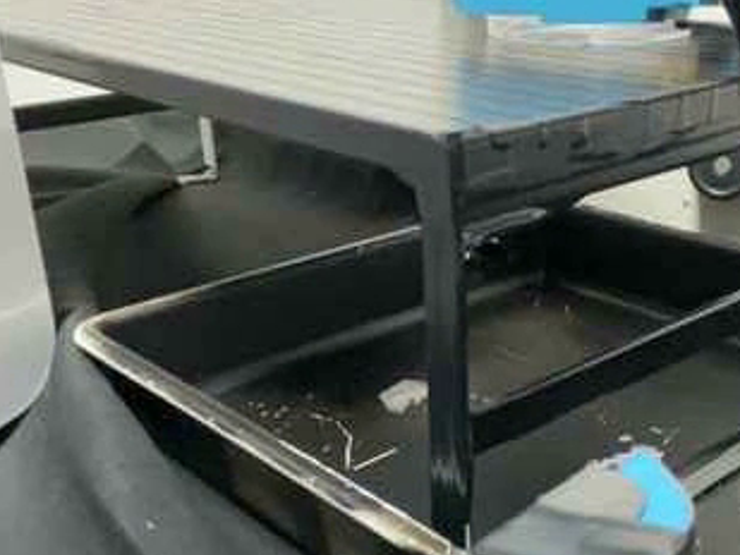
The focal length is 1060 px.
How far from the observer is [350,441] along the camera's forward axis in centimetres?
42.4

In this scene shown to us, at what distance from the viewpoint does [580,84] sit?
31.5 centimetres

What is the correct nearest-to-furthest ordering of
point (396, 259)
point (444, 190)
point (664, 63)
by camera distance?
point (444, 190) → point (664, 63) → point (396, 259)

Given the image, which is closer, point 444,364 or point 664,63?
point 444,364

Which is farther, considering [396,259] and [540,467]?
[396,259]

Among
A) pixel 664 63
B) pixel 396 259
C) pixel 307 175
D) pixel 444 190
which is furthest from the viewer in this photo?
pixel 307 175

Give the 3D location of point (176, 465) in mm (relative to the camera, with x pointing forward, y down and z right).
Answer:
(403, 70, -71)

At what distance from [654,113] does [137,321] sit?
0.240 m

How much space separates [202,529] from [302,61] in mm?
156

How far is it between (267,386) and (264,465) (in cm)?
12.7

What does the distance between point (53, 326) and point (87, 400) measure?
0.057 meters

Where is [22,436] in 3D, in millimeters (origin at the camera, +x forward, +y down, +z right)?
(420, 61, -129)

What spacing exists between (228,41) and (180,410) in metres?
0.138

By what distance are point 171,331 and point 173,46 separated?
11.8 centimetres

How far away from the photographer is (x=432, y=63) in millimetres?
361

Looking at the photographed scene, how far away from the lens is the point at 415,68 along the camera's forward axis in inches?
13.84

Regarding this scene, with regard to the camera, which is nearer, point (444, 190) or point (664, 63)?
point (444, 190)

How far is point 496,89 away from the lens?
31.1 centimetres

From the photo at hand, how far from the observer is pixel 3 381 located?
42.7cm

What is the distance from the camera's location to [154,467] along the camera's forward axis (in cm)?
36.7

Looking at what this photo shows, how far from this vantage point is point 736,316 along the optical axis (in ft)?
1.182

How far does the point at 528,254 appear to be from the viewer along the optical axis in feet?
1.923

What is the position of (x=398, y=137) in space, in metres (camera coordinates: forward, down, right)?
(0.267, -0.034, 0.007)
